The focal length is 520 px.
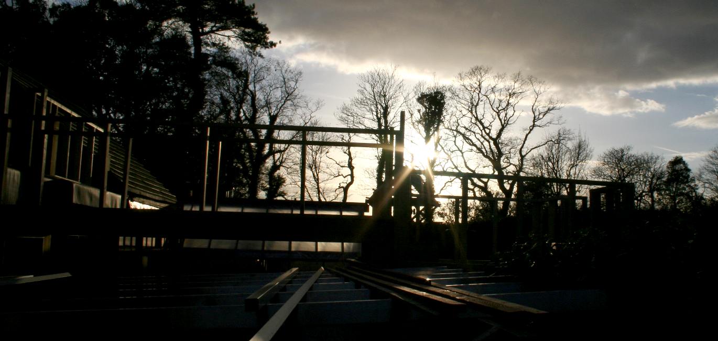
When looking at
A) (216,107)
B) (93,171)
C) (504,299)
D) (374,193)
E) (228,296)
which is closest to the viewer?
(504,299)

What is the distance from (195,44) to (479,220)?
14914 millimetres

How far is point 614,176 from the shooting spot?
3475cm

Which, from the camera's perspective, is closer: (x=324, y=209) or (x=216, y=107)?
(x=324, y=209)

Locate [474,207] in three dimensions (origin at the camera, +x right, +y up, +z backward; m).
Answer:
(4.70, -1.51, -21.23)

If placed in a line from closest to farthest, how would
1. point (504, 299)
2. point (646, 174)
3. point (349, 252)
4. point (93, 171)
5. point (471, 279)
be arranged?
point (504, 299) → point (471, 279) → point (93, 171) → point (349, 252) → point (646, 174)

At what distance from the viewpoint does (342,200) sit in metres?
27.4

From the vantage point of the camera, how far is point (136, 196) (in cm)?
1059

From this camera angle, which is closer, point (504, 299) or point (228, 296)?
point (504, 299)

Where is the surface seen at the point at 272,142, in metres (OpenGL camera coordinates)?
(-0.91, 0.30, -5.52)

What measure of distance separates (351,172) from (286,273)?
24923 mm

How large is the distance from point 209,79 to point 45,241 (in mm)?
17052

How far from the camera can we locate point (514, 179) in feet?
19.4

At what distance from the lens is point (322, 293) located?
9.79 feet

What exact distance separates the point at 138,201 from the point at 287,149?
15.7 metres

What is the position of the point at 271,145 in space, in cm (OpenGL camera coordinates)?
(-422, 121, -2506)

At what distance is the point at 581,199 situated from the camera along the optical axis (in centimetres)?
778

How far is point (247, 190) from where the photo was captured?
25.9m

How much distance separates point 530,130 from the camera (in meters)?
27.2

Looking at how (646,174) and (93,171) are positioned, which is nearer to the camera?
(93,171)

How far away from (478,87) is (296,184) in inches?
431

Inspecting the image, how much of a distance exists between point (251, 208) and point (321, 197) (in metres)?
18.4

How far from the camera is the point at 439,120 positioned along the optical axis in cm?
2731
